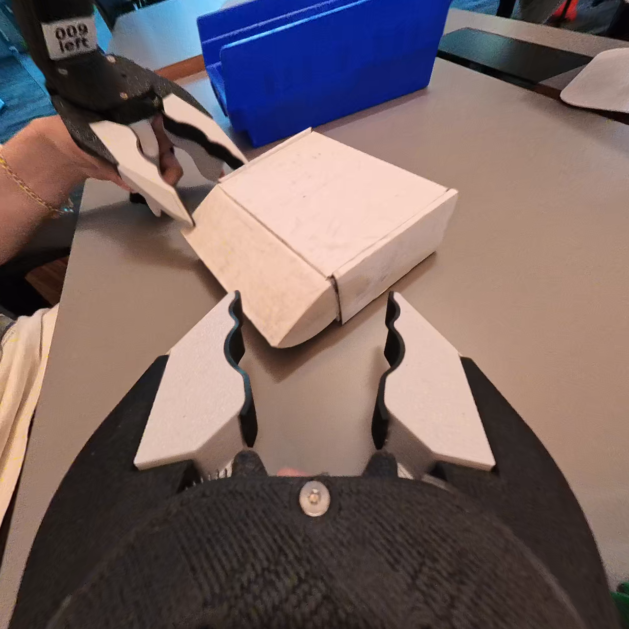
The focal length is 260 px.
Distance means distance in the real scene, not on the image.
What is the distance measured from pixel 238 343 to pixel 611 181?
0.335 metres

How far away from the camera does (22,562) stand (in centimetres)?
14.4

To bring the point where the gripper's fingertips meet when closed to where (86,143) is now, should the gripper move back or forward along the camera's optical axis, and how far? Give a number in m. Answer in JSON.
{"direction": "forward", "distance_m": 0.048}

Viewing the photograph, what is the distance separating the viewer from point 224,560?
0.042 metres

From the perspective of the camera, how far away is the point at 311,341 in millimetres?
190

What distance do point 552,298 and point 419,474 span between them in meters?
0.182

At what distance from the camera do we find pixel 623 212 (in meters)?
0.207

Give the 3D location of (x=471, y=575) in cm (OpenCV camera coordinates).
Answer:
(2.4, 4.0, 4.1)

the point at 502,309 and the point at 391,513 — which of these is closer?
the point at 391,513

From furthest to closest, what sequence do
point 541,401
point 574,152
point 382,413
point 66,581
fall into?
point 574,152, point 541,401, point 382,413, point 66,581

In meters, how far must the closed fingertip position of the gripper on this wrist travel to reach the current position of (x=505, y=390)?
0.125

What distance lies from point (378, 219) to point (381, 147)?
0.200 m

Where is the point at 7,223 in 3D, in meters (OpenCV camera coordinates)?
(-0.336, -0.100, 0.289)

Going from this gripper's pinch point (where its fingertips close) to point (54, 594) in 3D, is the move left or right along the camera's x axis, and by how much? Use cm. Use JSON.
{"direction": "left", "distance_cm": 4.1}

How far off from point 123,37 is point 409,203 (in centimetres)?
128.2

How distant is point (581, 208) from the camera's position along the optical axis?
0.216 metres

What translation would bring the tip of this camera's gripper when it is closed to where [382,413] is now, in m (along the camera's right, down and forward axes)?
(0.018, 0.041, -0.081)

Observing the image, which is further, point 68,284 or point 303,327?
point 68,284

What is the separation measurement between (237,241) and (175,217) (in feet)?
0.221

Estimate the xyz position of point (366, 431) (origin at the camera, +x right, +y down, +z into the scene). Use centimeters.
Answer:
(3.0, 6.8, 15.3)

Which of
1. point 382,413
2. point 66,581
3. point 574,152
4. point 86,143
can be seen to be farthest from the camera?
point 574,152

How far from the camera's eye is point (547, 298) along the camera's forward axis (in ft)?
0.588

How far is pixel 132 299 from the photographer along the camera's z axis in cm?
24.0

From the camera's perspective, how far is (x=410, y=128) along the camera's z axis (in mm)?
324

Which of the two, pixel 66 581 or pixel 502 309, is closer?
pixel 66 581

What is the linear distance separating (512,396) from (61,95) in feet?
1.237

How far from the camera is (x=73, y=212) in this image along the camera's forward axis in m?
0.398
